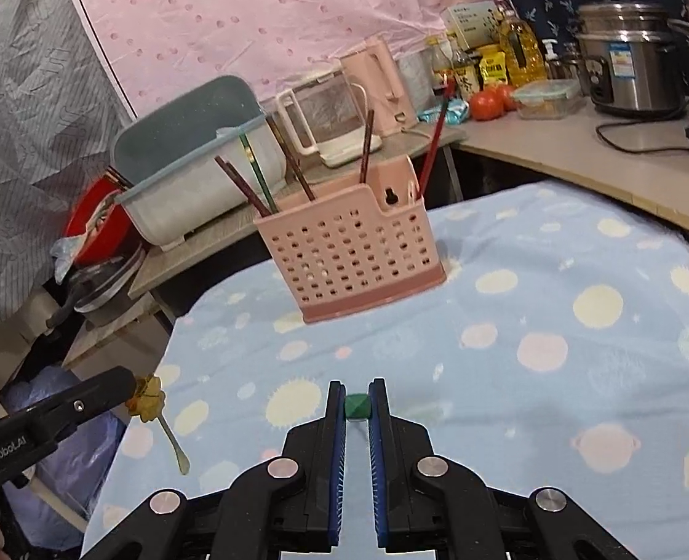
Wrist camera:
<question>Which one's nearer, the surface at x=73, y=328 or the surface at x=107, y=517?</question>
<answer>the surface at x=107, y=517</answer>
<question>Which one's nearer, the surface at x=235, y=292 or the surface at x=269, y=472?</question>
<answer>the surface at x=269, y=472</answer>
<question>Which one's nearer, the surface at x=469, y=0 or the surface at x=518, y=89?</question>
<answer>the surface at x=518, y=89</answer>
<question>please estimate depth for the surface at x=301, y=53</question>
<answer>37.2 inches</answer>
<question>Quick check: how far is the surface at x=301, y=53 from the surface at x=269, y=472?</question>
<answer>43.9 inches</answer>
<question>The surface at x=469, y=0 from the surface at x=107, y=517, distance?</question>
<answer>62.0 inches</answer>
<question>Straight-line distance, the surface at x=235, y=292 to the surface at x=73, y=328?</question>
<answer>30.6 inches</answer>
